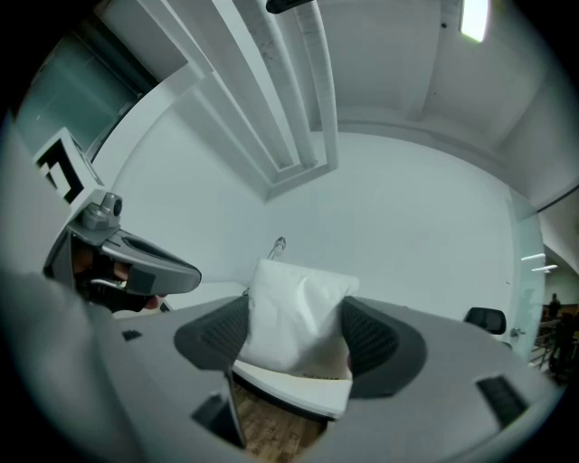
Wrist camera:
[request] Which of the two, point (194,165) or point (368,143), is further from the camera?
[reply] Point (368,143).
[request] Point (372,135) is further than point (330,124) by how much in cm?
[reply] 35.6 centimeters.
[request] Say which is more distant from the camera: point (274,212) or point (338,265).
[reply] Point (274,212).
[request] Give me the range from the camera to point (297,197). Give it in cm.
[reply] 109.0 centimeters.
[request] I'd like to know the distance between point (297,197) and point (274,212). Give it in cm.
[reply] 22.0 centimeters.
